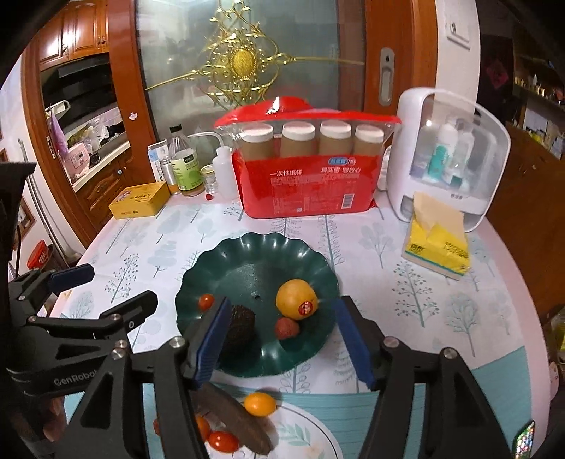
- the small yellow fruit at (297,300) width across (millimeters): 51
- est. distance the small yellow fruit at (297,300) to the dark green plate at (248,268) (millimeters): 123
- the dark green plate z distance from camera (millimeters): 355
